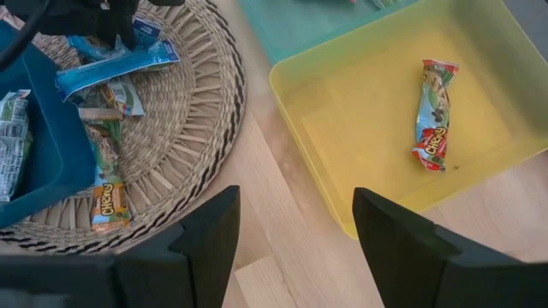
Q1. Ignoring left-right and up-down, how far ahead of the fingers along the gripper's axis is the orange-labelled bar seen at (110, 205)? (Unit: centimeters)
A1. About 15 cm.

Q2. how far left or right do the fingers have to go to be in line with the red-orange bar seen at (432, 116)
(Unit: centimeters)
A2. Right: 16 cm.

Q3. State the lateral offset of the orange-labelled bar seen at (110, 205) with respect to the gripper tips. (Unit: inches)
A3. Left: 7 in.

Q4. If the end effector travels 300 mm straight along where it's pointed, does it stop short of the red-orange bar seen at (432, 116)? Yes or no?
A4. No.

